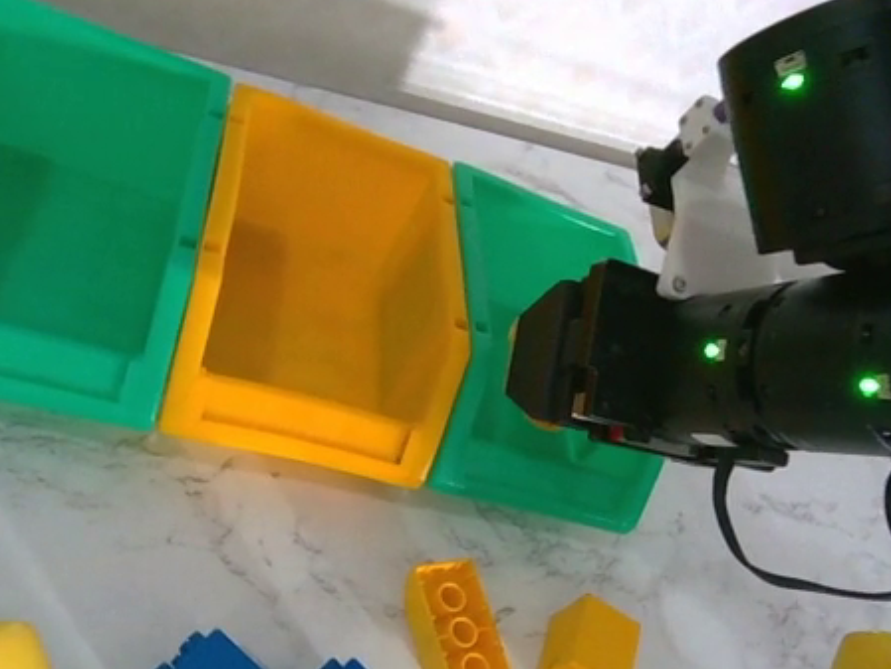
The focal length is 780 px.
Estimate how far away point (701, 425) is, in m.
0.271
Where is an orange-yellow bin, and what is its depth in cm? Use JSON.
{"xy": [324, 350], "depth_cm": 41.2}
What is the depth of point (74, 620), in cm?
28.8
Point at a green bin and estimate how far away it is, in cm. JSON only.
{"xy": [16, 193], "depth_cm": 37.8}
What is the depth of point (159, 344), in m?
0.303
